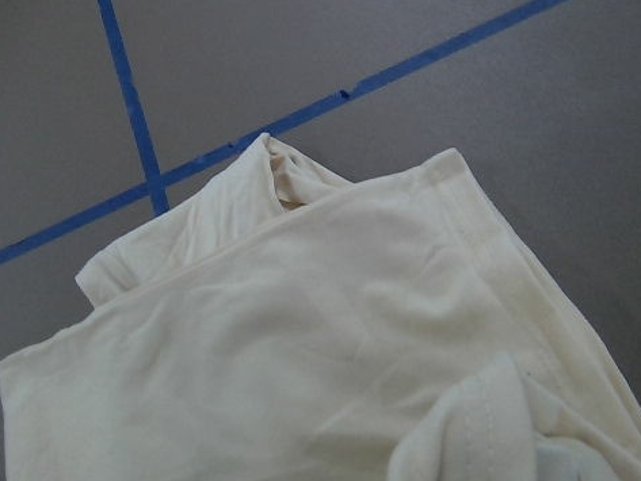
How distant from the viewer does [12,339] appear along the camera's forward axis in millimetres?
370

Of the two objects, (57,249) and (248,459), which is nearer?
(248,459)

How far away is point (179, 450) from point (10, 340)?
13.5 cm

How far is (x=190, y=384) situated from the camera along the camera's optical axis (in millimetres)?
320

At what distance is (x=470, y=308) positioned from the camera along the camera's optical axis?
11.89 inches

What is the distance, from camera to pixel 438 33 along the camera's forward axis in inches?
14.48

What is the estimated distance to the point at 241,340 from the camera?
324 mm

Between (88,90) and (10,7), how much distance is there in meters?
0.125

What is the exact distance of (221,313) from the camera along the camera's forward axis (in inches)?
13.00

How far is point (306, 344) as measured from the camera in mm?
316

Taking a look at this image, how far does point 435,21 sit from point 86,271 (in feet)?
0.814

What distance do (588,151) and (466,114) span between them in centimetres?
6.7

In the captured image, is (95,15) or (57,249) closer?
(57,249)

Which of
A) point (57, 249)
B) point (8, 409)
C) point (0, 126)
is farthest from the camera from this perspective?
point (0, 126)

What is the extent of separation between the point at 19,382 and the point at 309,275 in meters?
0.170

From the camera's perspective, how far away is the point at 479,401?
208 mm

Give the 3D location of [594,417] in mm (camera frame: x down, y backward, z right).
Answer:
(76, -268, 117)

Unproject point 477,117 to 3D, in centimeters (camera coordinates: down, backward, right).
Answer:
(-6.8, -34.2, 8.7)

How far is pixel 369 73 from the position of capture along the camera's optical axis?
371 millimetres

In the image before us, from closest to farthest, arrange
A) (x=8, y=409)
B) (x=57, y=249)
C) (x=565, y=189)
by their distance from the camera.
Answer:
1. (x=565, y=189)
2. (x=8, y=409)
3. (x=57, y=249)

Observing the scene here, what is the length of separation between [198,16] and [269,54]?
67 mm

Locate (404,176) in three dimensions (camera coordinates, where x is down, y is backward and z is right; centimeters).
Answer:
(-3.4, -33.4, 4.5)

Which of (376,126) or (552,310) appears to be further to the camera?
(376,126)
